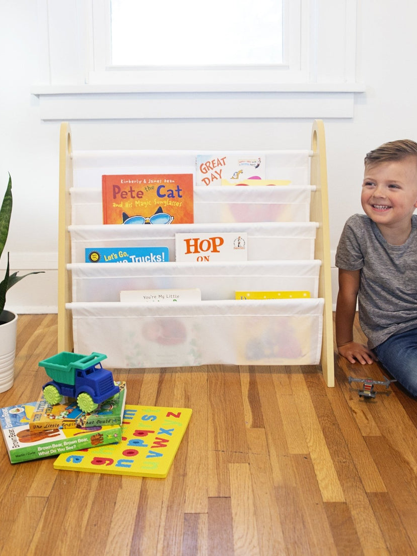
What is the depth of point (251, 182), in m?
1.602
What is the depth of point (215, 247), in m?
1.523
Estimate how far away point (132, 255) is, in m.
1.512
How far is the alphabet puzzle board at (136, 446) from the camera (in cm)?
117.0
